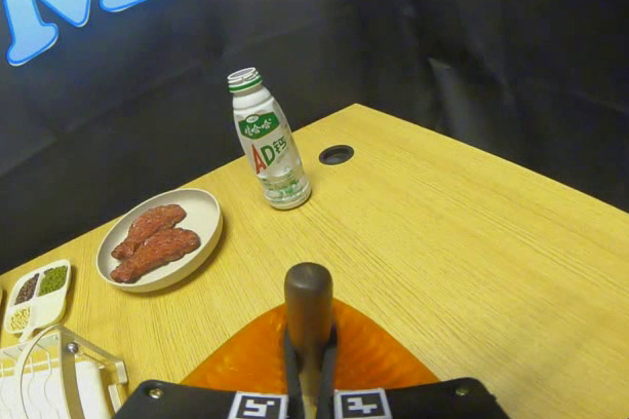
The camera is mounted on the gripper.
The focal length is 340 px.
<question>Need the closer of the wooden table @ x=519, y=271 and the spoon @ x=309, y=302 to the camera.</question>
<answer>the spoon</answer>
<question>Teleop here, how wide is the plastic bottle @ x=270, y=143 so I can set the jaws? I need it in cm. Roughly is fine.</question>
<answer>6 cm</answer>
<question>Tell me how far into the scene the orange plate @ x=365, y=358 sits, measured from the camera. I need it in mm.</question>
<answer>93 mm</answer>
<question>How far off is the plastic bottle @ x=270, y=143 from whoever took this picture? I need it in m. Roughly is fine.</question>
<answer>0.36 m</answer>
